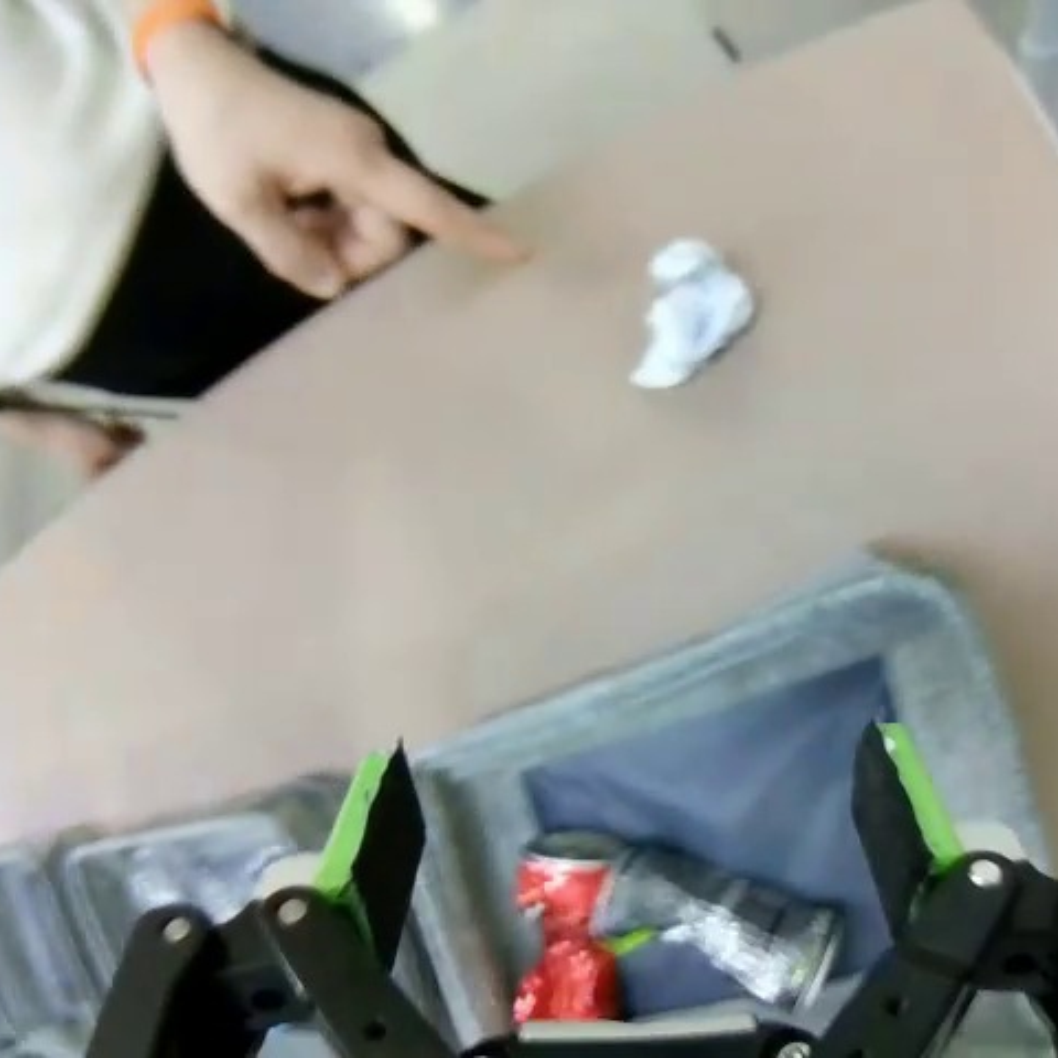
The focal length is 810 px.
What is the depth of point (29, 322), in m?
0.432
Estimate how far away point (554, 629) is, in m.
0.424
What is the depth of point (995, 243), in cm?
33.0
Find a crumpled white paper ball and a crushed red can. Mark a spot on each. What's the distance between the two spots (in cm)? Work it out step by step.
Crumpled white paper ball: pixel (693, 309), depth ~ 37.1 cm
Crushed red can: pixel (567, 913), depth ~ 36.5 cm
Difference in the image plane ~ 29.6 cm
Depth difference = 37.1 - 36.5 = 0.6 cm
Distance = sqrt(difference in the image plane**2 + depth difference**2) = sqrt(29.6**2 + 0.6**2) = 29.6 cm
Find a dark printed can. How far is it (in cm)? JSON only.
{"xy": [730, 918], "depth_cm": 34.2}
